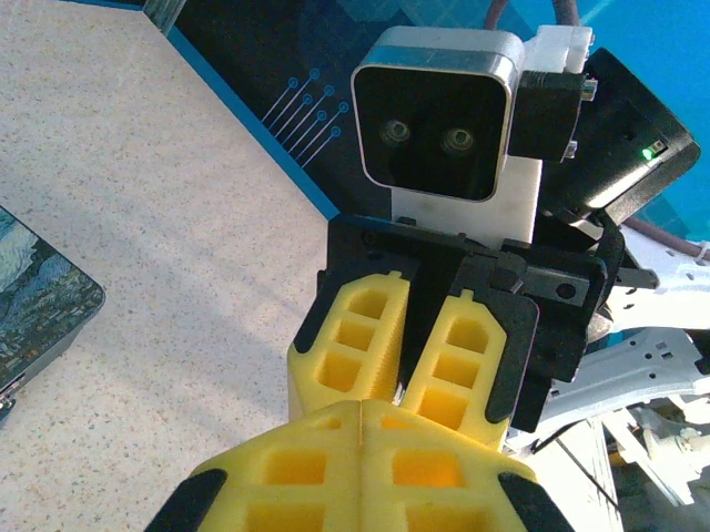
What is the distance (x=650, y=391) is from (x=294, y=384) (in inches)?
16.02

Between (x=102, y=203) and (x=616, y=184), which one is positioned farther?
(x=102, y=203)

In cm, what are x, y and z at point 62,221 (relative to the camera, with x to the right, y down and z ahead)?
(-28.1, -4.3, 41.0)

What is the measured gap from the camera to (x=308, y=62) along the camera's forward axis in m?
0.716

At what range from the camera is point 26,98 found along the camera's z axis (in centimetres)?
45.9

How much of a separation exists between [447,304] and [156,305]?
15.00 inches

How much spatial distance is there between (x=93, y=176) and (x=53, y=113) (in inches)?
3.51

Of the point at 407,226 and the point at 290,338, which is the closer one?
the point at 407,226

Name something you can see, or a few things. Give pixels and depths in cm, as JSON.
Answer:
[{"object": "blue painted tin", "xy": [33, 304], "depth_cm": 28.3}]

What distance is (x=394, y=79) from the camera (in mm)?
110

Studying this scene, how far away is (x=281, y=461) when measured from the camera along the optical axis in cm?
7.0

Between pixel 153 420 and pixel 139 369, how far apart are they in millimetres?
48

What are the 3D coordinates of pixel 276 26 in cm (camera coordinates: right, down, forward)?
(-12.9, -39.7, 71.0)

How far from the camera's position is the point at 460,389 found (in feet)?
0.349

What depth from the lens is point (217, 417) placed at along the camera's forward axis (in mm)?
409

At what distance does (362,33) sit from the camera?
2.198 feet

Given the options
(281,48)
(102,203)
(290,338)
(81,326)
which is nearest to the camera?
(81,326)

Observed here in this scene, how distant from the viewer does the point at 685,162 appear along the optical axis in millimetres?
184
